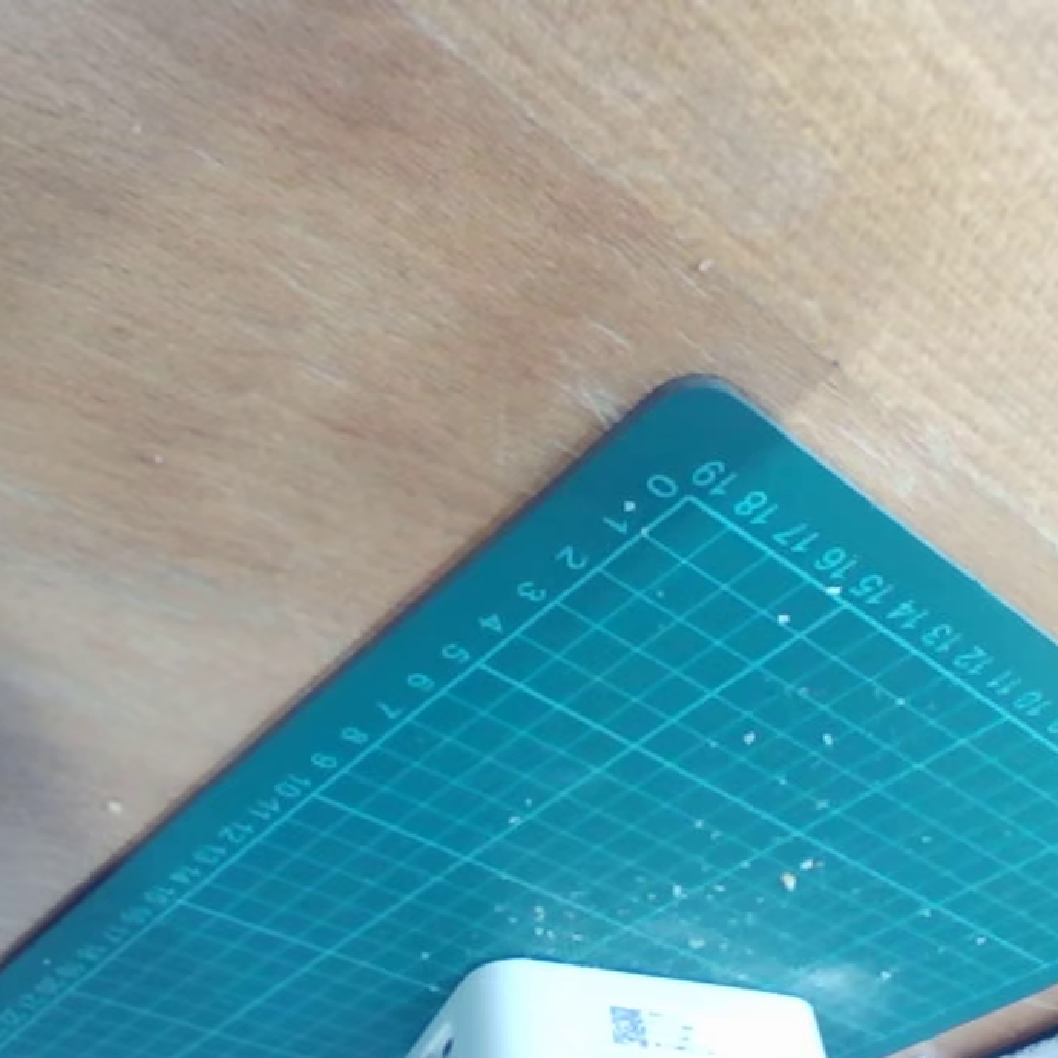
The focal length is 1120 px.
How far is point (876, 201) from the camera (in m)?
0.208
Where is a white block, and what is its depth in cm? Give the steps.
Pixel: (554, 1032)
Opposite edges: (425, 1031), (816, 1031)
Apparent span = 816 - 425 = 391 px
True span ≈ 14.2 cm
Distance from the camera = focal length * true span / apparent span = 1120 * 14.2 / 391 = 40.7 cm
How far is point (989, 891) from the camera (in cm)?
37.1
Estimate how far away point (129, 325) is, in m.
0.221
